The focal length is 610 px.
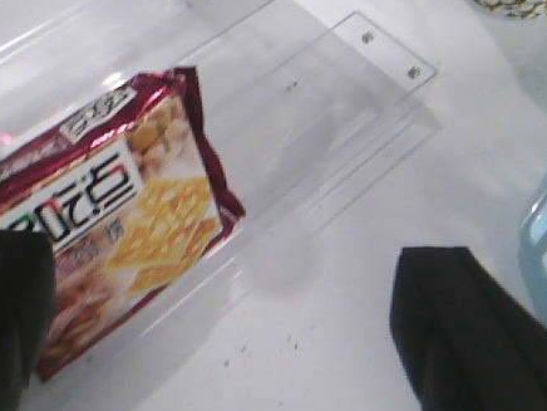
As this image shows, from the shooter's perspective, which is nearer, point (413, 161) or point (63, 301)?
point (63, 301)

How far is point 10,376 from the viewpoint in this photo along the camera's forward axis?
8.7 cm

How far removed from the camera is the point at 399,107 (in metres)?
0.452

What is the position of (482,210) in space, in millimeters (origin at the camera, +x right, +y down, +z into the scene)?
(136, 2, 415)

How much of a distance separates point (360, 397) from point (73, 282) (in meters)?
0.169

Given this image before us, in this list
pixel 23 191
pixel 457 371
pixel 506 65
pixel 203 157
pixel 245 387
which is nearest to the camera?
pixel 457 371

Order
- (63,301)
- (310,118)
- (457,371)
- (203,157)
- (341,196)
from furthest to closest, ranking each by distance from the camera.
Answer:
(310,118) > (341,196) > (203,157) > (63,301) > (457,371)

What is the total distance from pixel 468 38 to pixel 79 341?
36.2cm

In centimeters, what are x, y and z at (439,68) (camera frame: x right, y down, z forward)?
(12.6, -10.4, 47.0)

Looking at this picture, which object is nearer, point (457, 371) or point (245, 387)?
point (457, 371)

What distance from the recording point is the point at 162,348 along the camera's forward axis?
363 mm

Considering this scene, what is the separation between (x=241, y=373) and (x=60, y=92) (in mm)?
241

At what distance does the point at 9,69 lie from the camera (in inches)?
17.74

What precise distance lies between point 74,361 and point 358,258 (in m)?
0.179

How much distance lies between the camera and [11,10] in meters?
0.480

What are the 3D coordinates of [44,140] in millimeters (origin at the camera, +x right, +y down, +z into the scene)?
(-109, -31, 286)

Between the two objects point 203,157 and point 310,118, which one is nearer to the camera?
point 203,157

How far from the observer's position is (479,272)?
10.5 centimetres

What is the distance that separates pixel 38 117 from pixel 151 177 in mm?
173

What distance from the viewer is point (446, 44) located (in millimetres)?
482

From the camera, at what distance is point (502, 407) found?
78mm

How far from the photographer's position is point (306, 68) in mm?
466

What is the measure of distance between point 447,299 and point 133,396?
0.944 feet
